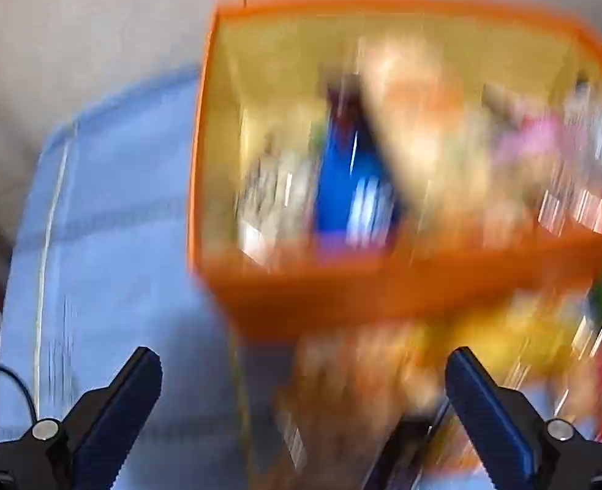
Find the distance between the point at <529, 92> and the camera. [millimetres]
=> Roughly 323 mm.
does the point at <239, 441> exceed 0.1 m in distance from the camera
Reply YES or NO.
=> YES
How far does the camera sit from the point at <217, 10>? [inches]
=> The camera is 9.2 in from the point at <217, 10>.
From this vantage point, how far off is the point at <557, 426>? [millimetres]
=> It's 65 mm away.
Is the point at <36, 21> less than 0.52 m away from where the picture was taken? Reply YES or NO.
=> YES
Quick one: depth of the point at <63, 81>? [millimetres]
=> Maybe 308 mm.
